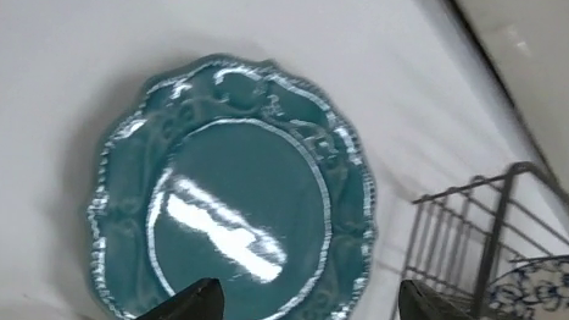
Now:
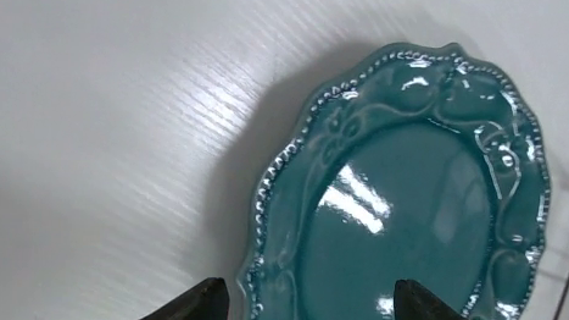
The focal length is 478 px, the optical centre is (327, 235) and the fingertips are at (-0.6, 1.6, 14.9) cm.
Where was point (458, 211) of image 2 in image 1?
[296, 199]
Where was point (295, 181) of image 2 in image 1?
[136, 144]
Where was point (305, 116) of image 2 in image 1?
[141, 96]
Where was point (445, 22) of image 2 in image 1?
[272, 51]
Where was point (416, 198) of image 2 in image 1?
[254, 183]
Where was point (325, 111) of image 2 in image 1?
[160, 94]
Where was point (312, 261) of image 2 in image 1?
[157, 220]
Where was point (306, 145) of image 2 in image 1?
[145, 117]
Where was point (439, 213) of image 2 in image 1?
[278, 198]
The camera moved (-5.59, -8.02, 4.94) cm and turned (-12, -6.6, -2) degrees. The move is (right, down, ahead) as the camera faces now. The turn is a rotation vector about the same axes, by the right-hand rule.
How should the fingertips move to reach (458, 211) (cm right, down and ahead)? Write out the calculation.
Match in image 1: (296, 199)
Lens distortion: small
Without the rotation = (296, 199) rotated by (12, 6.6, 2) degrees = (354, 95)
Shift in y = 95 - 211 = -116 px
Pixels from centre = 95 - 235 = -140 px
Depth = (focal length · move down - pixels from centre · move ahead) / shift = (478 · (-8.02) - (-140) · 4.94) / (-116) = (-3833.56 - (-691.6)) / (-116) = -3141.96 / (-116) = 27.1 cm
Right of the camera = (x - centre x) · depth / focal length = (458 - 327) · 27.1 / 478 = 7.4 cm
Down from the camera = (y - centre y) · depth / focal length = (211 - 235) · 27.1 / 478 = -1.4 cm
Offset = (right, down, depth) - fingertips = (7.4, -1.4, 27.1) - (-0.6, 1.6, 14.9) = (8.0, -3.0, 12.2) cm
Between the fingers? no
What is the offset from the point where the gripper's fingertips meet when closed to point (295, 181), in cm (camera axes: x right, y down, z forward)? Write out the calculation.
Match in image 1: (136, 144)
Lens distortion: small
Without the rotation = (136, 144) rotated by (12, 6.6, 2) degrees = (192, 34)
Shift in y = 34 - 181 = -147 px
Pixels from centre = 34 - 235 = -201 px
Depth = (focal length · move down - pixels from centre · move ahead) / shift = (478 · (-8.02) - (-201) · 4.94) / (-147) = (-3833.56 - (-992.94)) / (-147) = -2840.62 / (-147) = 19.3 cm
Right of the camera = (x - centre x) · depth / focal length = (295 - 327) · 19.3 / 478 = -1.3 cm
Down from the camera = (y - centre y) · depth / focal length = (181 - 235) · 19.3 / 478 = -2.2 cm
Offset = (right, down, depth) - fingertips = (-1.3, -2.2, 19.3) - (-0.6, 1.6, 14.9) = (-0.7, -3.8, 4.4) cm
Between the fingers? no
